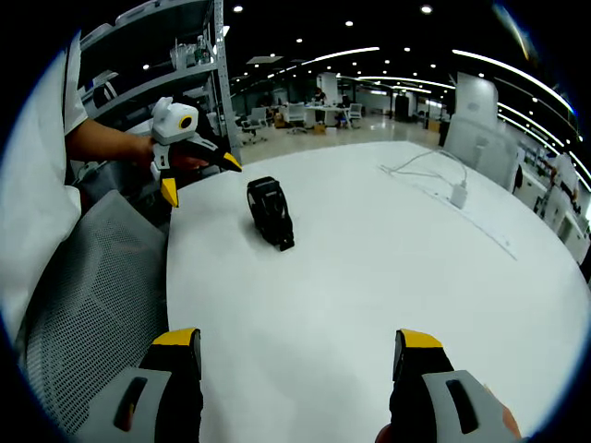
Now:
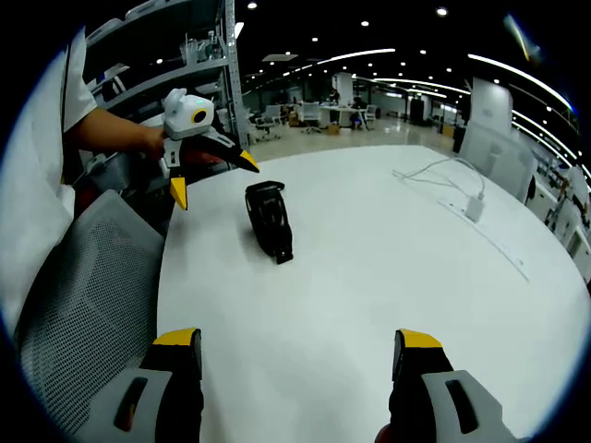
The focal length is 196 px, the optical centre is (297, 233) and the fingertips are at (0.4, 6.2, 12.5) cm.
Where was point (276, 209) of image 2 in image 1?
[278, 200]
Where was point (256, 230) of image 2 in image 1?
[257, 222]
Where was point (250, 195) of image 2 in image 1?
[252, 189]
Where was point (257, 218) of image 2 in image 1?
[259, 210]
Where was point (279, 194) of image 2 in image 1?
[279, 187]
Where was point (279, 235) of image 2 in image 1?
[280, 225]
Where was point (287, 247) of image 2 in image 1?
[289, 235]
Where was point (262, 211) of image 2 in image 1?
[265, 203]
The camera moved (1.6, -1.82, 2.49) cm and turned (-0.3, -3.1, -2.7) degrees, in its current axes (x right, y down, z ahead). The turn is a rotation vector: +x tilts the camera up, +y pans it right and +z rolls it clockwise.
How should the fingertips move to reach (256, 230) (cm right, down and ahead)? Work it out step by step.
In image 1: (257, 222)
Lens distortion: small
Corrected for the turn = (257, 222) rotated by (0.3, 3.1, 2.7) degrees = (269, 219)
Parallax in x = 269 - 256 = 13 px
Pixels from centre = 269 - 297 = -28 px
Depth = (focal length * move right - pixels from centre * move ahead) / parallax = (196 * 1.6 - (-28) * 2.49) / 13 = (313.6 - (-69.72)) / 13 = 383.32 / 13 = 29.5 cm
Right of the camera: about -6.3 cm
Down from the camera: about -0.6 cm
From the fingertips = (right, down, depth) - fingertips = (-6.3, -0.6, 29.5) - (0.4, 6.2, 12.5) = (-6.7, -6.8, 17.0) cm
Would the fingertips close on that exact spot? no
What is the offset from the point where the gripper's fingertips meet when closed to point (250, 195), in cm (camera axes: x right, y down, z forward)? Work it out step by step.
In image 1: (252, 189)
Lens distortion: small
Corrected for the turn = (252, 189) rotated by (0.3, 3.1, 2.7) degrees = (265, 187)
Parallax in x = 265 - 250 = 15 px
Pixels from centre = 265 - 297 = -32 px
Depth = (focal length * move right - pixels from centre * move ahead) / parallax = (196 * 1.6 - (-32) * 2.49) / 15 = (313.6 - (-79.68)) / 15 = 393.28 / 15 = 26.2 cm
Right of the camera: about -6.5 cm
Down from the camera: about -5.4 cm
From the fingertips = (right, down, depth) - fingertips = (-6.5, -5.4, 26.2) - (0.4, 6.2, 12.5) = (-6.9, -11.6, 13.7) cm
Would the fingertips close on that exact spot? no
